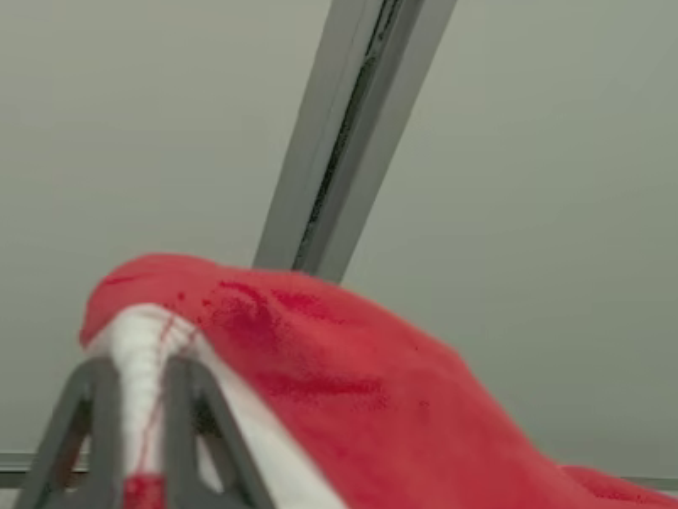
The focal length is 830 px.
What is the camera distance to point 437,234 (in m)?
0.587

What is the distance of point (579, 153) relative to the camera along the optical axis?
587mm

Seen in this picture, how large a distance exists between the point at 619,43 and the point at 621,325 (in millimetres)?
240

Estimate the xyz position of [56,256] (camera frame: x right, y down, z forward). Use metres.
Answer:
(-0.174, 0.000, 0.496)

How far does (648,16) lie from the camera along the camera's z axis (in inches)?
21.46

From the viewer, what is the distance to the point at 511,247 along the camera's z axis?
2.020ft

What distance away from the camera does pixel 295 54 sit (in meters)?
0.485

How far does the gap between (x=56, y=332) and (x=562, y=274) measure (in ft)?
1.197

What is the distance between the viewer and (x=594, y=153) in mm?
591

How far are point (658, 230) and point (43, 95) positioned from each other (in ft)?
1.451

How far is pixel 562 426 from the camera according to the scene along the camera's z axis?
750 millimetres

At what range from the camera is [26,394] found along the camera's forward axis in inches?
21.52

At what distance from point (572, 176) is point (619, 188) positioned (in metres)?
0.040

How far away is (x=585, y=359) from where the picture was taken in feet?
2.327

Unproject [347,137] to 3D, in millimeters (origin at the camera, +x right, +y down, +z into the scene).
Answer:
(3, -70, 526)

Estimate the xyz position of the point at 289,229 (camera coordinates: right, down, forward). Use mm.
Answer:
(-33, -16, 549)
